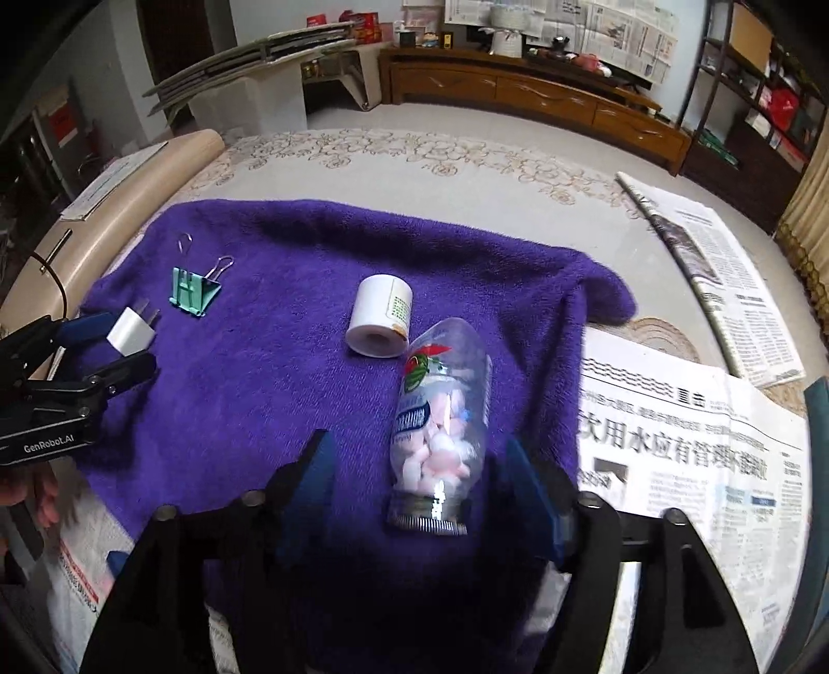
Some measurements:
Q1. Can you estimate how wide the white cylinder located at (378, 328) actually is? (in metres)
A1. 0.027 metres.

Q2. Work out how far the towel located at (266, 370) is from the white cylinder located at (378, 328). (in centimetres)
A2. 6.8 centimetres.

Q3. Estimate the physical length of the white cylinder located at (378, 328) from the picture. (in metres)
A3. 0.040 metres.

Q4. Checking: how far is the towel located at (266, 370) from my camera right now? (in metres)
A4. 0.156 metres.

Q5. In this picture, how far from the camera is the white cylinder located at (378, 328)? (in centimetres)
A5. 14.0 centimetres.

